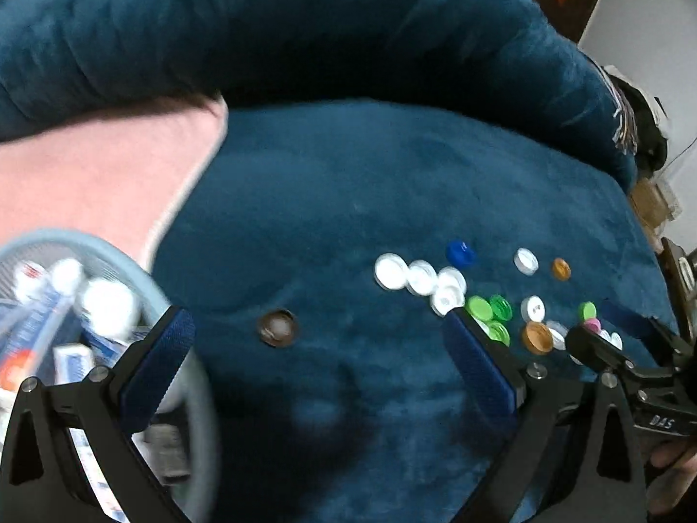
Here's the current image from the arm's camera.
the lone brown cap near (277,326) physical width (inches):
1.2
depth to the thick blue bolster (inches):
12.2
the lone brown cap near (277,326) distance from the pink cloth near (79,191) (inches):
11.5
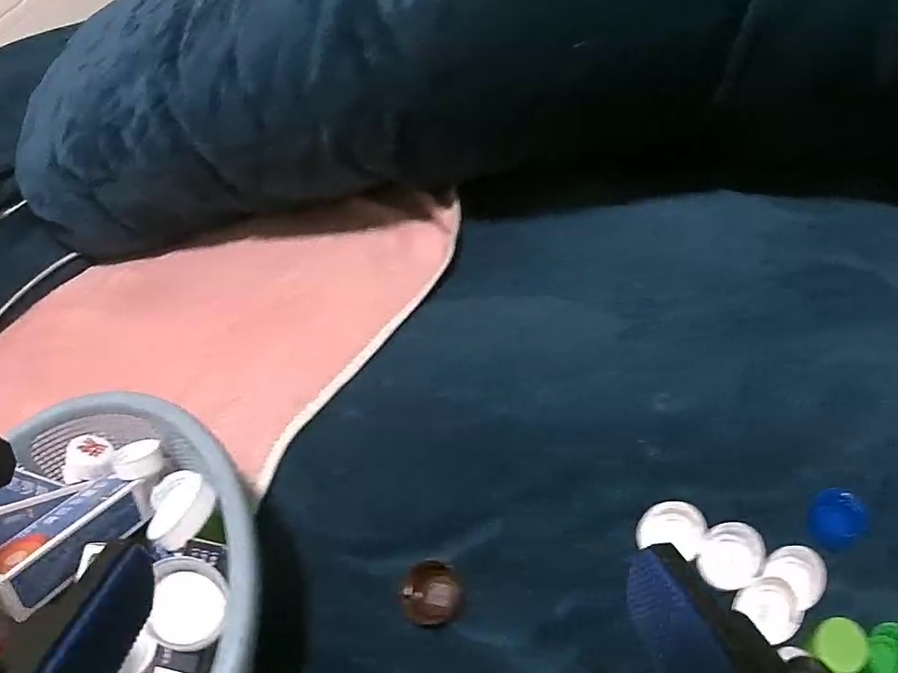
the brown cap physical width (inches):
1.1
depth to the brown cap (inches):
9.8
